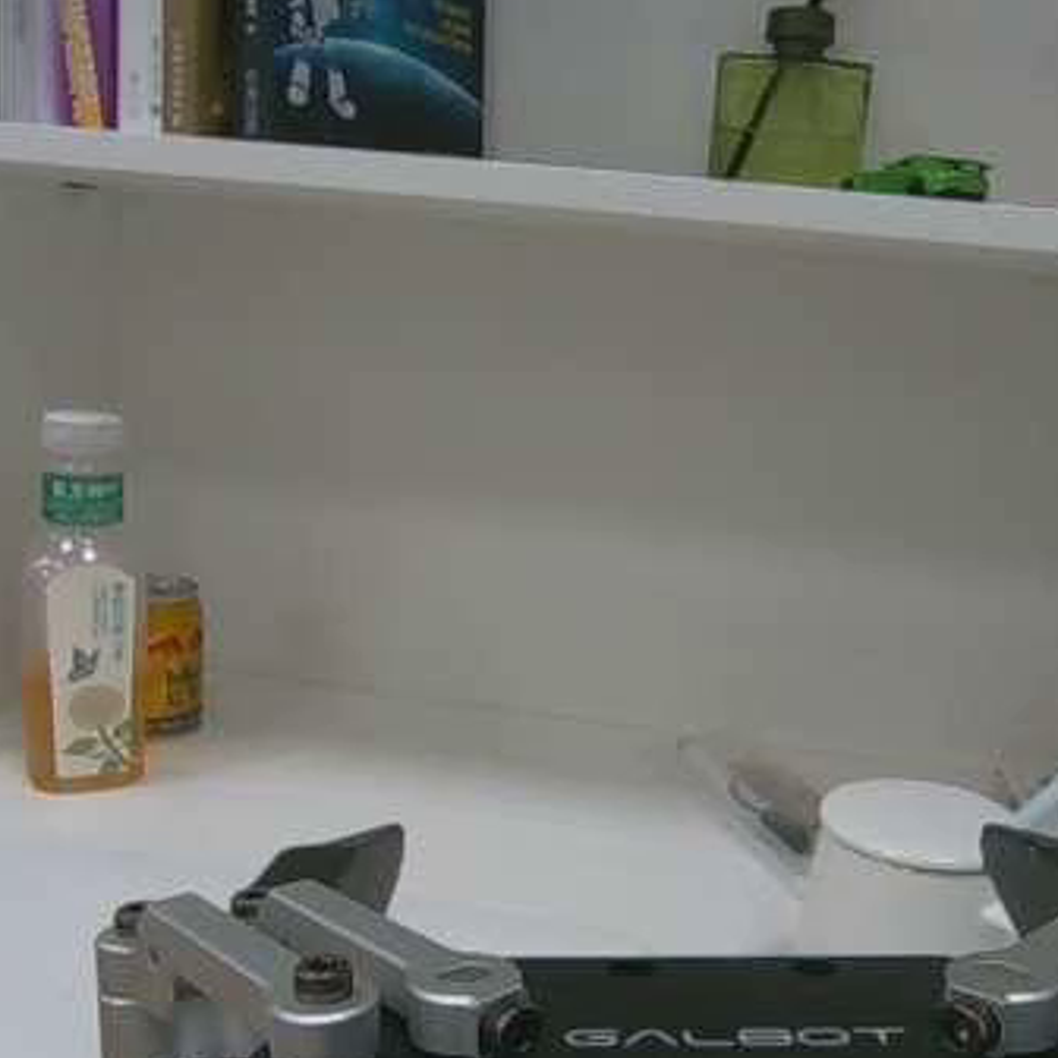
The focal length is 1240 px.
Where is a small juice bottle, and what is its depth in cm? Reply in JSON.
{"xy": [83, 596], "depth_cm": 64.9}
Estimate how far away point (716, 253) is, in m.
0.786
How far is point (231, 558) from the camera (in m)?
0.875
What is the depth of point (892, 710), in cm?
83.0
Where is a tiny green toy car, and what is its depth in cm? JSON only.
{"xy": [946, 177], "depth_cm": 55.3}
